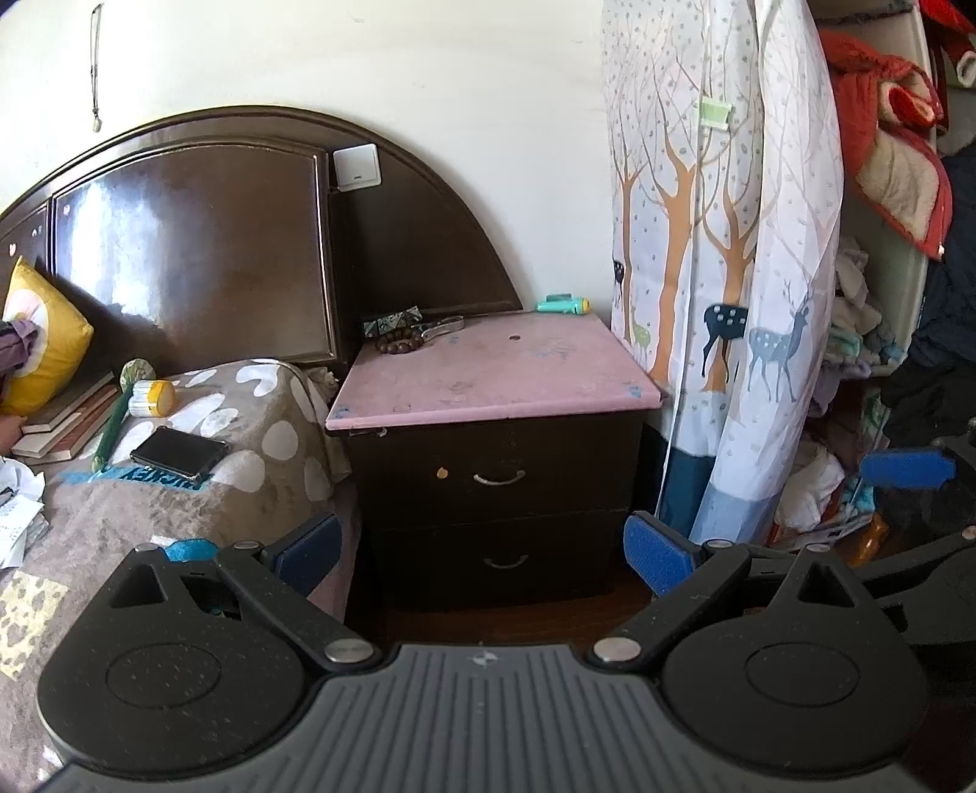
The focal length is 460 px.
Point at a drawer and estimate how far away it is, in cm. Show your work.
Location: (479, 472)
Edge pixels: (356, 481), (635, 460)
Apparent size = sqrt((635 - 356)**2 + (481 - 460)**2) = 280 px
Physical size ~ 43.4 cm
Depth = focal length * physical size / apparent size = 460 * 43.4 / 280 = 71.3 cm
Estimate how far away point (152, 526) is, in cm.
39.9
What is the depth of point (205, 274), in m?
0.723
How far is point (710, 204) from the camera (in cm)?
47.2
